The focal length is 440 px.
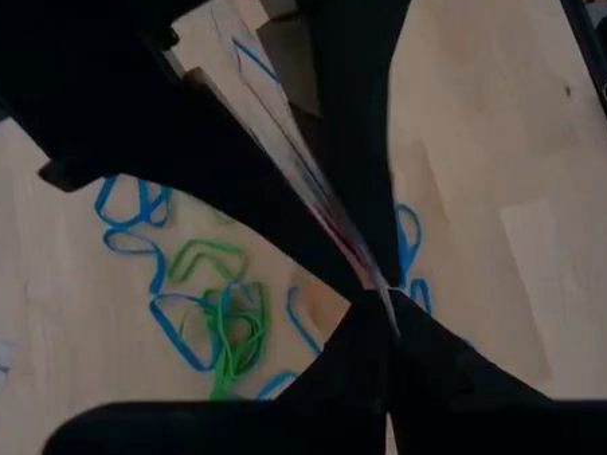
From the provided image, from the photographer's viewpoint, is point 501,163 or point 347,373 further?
point 501,163

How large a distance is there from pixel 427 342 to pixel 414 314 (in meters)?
0.014

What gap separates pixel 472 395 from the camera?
0.183ft

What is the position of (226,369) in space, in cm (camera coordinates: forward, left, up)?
(33.5, 5.8, -10.8)

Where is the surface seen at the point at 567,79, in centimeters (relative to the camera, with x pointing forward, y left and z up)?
(36.1, -23.3, 13.1)

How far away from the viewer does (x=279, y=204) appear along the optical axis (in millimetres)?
93

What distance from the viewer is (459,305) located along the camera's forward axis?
1.090ft

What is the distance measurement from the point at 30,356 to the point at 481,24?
468 mm

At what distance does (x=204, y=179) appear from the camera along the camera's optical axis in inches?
3.40

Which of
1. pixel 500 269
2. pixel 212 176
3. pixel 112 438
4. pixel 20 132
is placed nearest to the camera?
pixel 112 438

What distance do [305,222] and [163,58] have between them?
0.137ft

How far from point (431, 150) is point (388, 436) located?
231 millimetres

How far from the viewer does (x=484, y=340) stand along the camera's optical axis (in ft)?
1.067

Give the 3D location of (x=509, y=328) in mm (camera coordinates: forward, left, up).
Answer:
(325, -162, -79)

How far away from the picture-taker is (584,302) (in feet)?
1.060

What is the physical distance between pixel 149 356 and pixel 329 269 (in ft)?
0.942

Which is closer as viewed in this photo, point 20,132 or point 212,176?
point 212,176

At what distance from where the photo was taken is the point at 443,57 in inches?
14.77

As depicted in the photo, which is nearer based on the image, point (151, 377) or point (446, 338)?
point (446, 338)

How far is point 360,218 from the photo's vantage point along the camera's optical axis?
10.2 cm

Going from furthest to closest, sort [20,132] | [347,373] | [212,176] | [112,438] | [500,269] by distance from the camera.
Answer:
[20,132]
[500,269]
[212,176]
[347,373]
[112,438]

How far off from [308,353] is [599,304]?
0.235 meters

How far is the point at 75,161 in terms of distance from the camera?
0.077 meters
